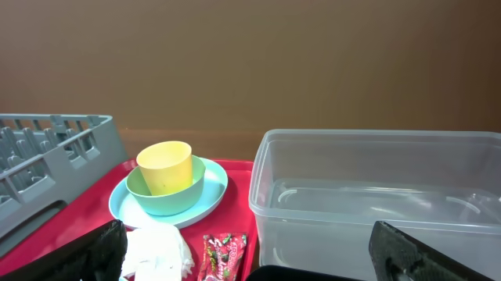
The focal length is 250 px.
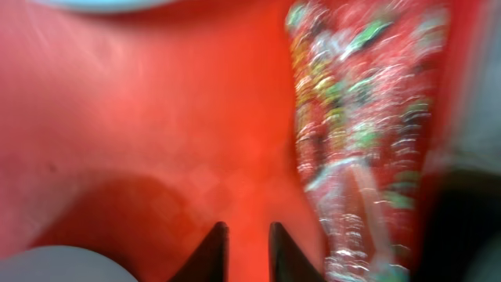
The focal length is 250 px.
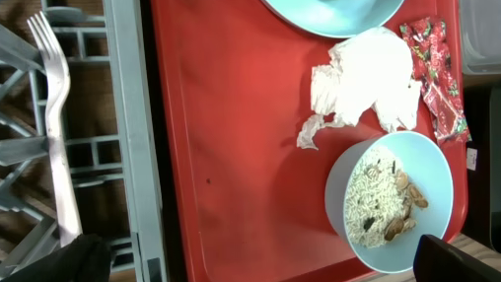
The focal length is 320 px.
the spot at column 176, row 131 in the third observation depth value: 0.231 m.
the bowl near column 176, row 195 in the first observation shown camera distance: 0.337 m.
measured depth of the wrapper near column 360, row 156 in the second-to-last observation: 0.111 m.
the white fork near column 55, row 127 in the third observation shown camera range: 0.186 m.
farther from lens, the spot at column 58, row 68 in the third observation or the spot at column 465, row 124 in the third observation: The spot at column 465, row 124 in the third observation.
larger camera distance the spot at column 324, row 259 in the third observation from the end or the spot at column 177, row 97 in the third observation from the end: The spot at column 177, row 97 in the third observation from the end.
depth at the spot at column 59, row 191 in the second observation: 0.128 m.
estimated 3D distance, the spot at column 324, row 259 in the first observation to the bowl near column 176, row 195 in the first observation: 0.197 m.
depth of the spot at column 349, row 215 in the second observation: 0.114 m.
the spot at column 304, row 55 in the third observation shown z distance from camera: 0.275 m.
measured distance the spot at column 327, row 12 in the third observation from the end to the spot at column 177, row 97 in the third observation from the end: 0.392 m.
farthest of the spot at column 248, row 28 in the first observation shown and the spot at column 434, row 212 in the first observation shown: The spot at column 248, row 28 in the first observation shown.
